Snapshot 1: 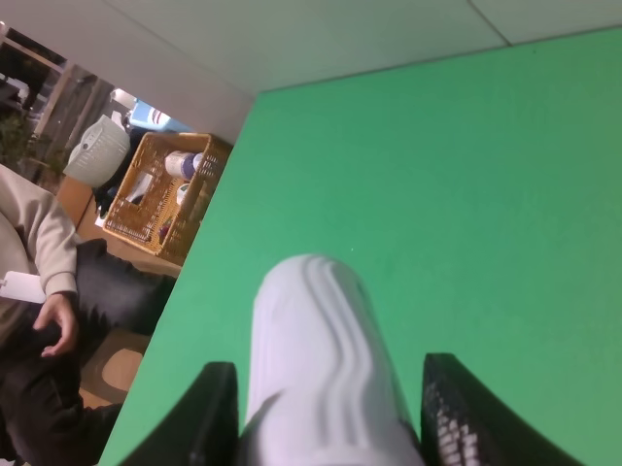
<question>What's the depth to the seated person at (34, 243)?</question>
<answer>The depth is 1468 millimeters.</answer>
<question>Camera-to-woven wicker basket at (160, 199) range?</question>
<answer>It's about 1587 millimeters away.</answer>
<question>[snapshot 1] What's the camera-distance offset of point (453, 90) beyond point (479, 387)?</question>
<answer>It's 398 millimeters deeper.</answer>
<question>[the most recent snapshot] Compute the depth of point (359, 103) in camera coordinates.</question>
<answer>Estimated at 597 millimeters.</answer>
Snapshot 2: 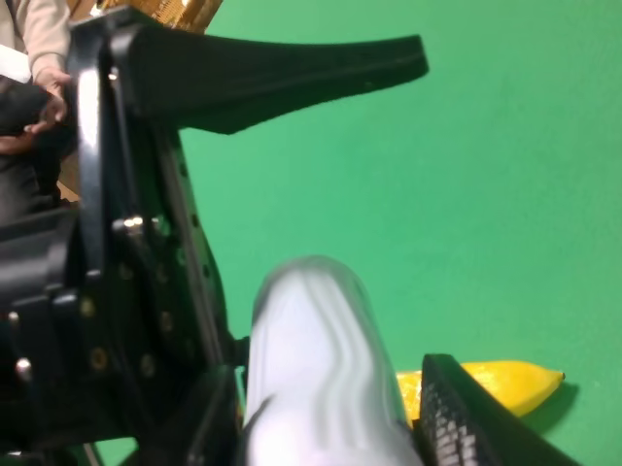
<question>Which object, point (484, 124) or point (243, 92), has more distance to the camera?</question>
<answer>Looks like point (484, 124).</answer>
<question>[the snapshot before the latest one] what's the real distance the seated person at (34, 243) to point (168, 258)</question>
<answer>My estimate is 475 millimeters.</answer>
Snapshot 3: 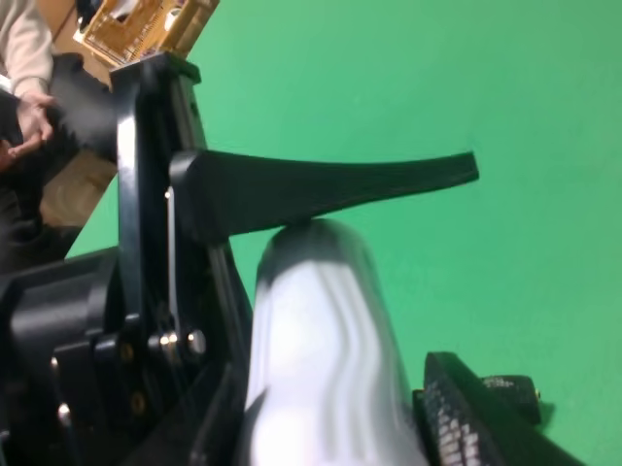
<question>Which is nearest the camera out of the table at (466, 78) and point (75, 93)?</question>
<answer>The nearer one is the table at (466, 78).</answer>
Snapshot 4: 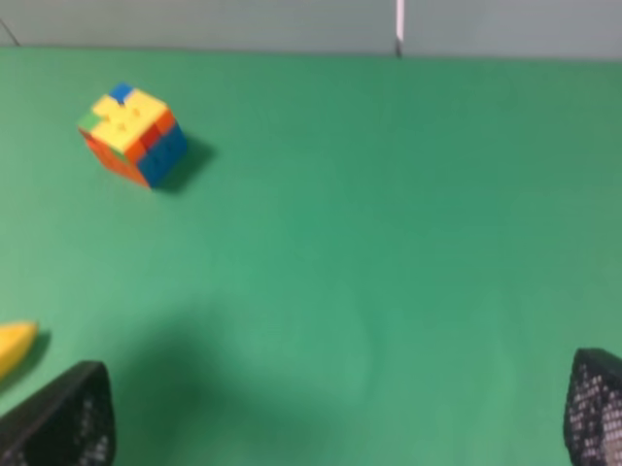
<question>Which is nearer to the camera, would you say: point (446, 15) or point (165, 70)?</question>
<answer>Point (446, 15).</answer>
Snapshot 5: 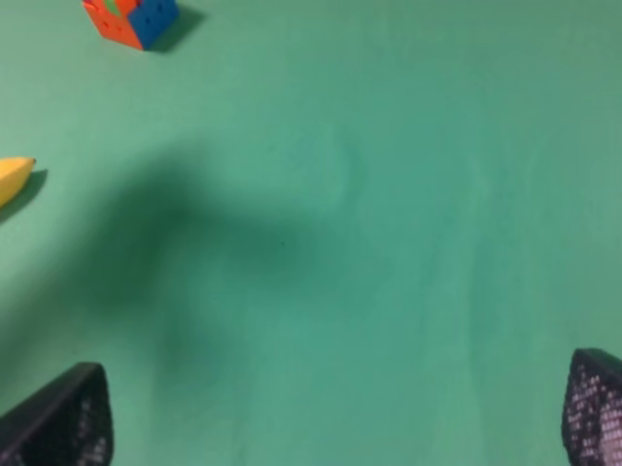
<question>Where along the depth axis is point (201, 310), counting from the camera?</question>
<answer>Around 374 millimeters.</answer>
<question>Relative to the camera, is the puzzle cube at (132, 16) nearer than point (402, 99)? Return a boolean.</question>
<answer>false</answer>
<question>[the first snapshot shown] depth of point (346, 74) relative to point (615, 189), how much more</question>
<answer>Roughly 271 millimeters.</answer>
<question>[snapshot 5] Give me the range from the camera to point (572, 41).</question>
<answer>Its depth is about 438 millimeters.</answer>
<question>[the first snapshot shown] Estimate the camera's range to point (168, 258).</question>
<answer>1204 millimeters.</answer>
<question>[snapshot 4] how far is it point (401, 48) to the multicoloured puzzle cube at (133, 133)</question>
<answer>Roughly 240 millimeters in a straight line.</answer>
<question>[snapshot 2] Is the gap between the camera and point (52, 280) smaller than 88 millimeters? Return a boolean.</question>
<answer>false</answer>
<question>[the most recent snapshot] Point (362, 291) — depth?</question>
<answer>About 360 millimeters.</answer>
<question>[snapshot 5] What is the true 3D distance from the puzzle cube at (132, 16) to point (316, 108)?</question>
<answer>My estimate is 190 millimeters.</answer>
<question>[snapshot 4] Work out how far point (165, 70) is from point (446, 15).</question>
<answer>About 275 millimeters.</answer>
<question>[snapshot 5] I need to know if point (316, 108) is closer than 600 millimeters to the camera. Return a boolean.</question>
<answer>true</answer>
